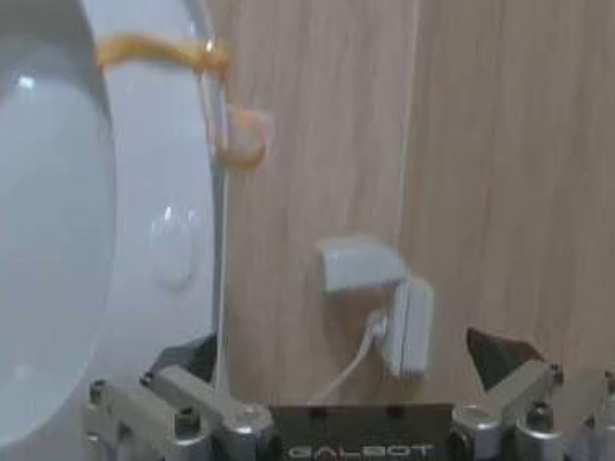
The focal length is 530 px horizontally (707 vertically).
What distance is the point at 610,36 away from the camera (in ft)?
1.490

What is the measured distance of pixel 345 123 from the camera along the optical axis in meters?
0.805

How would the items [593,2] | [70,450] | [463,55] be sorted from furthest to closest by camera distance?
[463,55] → [593,2] → [70,450]

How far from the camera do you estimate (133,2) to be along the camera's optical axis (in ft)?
1.476

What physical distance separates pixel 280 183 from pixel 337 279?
0.150 m

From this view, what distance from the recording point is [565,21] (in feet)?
1.708

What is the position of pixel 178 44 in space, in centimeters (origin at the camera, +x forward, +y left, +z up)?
(44.4, 11.0, 12.0)

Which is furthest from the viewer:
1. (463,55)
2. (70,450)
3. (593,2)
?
(463,55)

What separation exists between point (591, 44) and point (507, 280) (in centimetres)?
21.0

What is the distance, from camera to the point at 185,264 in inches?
16.44

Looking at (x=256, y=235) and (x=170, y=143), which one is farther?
(x=256, y=235)

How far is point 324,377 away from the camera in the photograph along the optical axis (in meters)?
0.798

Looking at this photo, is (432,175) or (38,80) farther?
(432,175)

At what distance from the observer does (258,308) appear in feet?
2.568

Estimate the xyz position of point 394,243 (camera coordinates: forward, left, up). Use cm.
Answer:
(81.5, -13.6, -1.4)

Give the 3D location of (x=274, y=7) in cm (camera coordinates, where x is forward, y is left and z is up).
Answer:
(78.7, 5.0, 25.7)

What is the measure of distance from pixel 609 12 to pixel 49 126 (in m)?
0.529

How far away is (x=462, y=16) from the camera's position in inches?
29.80

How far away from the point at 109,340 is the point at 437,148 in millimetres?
554

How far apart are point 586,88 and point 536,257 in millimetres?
139

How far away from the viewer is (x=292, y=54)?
0.791 meters

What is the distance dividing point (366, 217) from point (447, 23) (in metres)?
0.264

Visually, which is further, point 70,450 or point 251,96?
point 251,96
